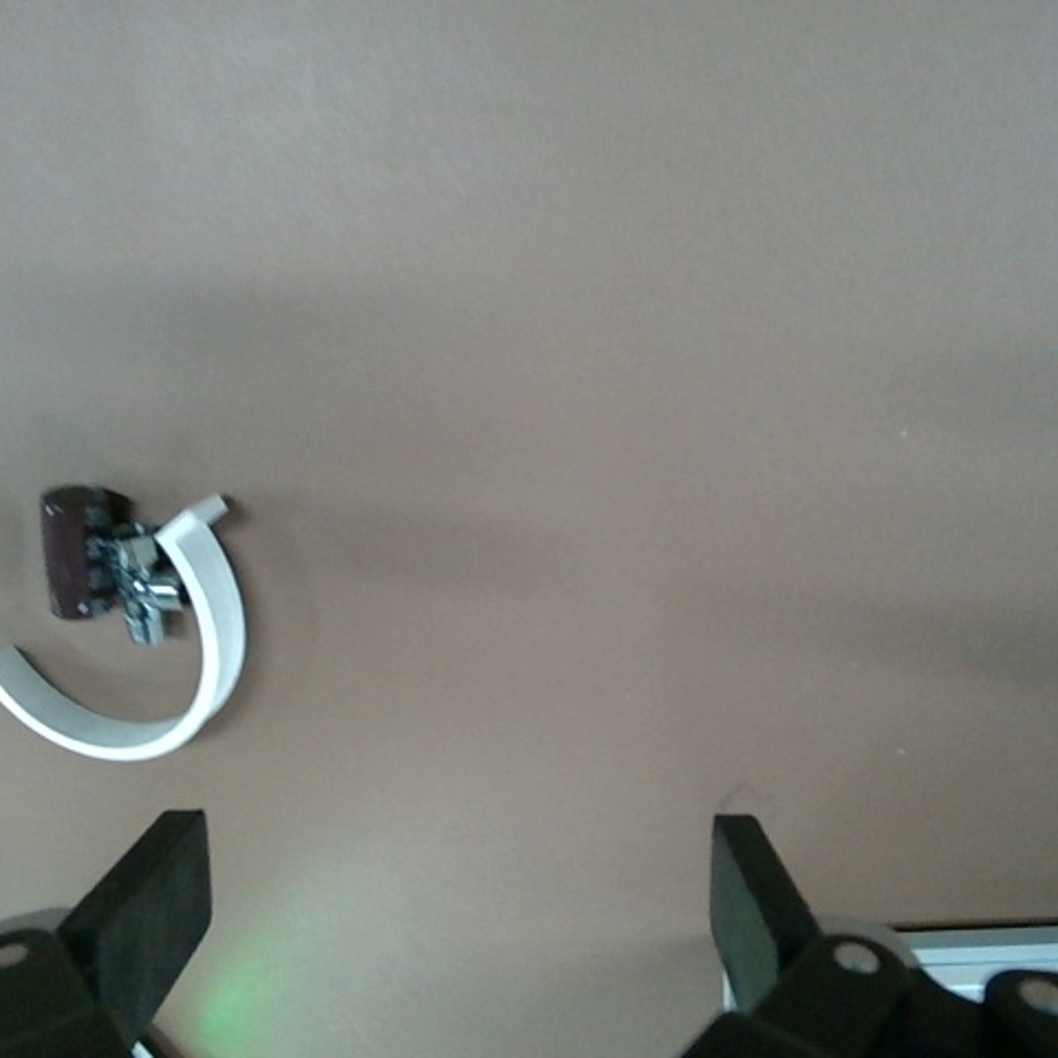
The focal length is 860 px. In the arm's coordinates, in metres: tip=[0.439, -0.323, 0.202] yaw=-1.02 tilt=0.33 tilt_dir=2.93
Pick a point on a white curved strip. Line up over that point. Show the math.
White curved strip: at (137, 737)
Spot straight below the gripper: (605, 528)
Offset right in the picture ≈ -0.242 m
Offset up in the picture ≈ -0.126 m
Picture right, in the arm's axes = (cos(yaw), sin(yaw)) = (cos(-1.02), sin(-1.02)) = (0.523, -0.852)
Picture up, in the arm's axes = (-sin(yaw), cos(yaw)) = (0.852, 0.523)
Move = offset right × picture right + offset up × picture up = -0.242 × (0.523, -0.852) + (-0.126) × (0.852, 0.523) = (-0.234, 0.140) m
New position = tip + move = (0.439, -0.323) + (-0.234, 0.140) = (0.205, -0.183) m
Length of the move = √((-0.234)² + 0.140²) = 0.273 m
Lined up already (within 0.02 m)? 0.273 ≥ 0.02, so no
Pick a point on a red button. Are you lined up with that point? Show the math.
Red button: at (87, 552)
Spot straight below the gripper: (605, 528)
Offset right in the picture ≈ -0.242 m
Offset up in the picture ≈ -0.020 m
Picture right, in the arm's axes = (cos(yaw), sin(yaw)) = (cos(-1.02), sin(-1.02)) = (0.523, -0.852)
Picture up, in the arm's axes = (-sin(yaw), cos(yaw)) = (0.852, 0.523)
Move = offset right × picture right + offset up × picture up = -0.242 × (0.523, -0.852) + (-0.020) × (0.852, 0.523) = (-0.144, 0.196) m
New position = tip + move = (0.439, -0.323) + (-0.144, 0.196) = (0.295, -0.127) m
Length of the move = √((-0.144)² + 0.196²) = 0.243 m
Lined up (within 0.02 m)? 0.243 ≥ 0.02, so no
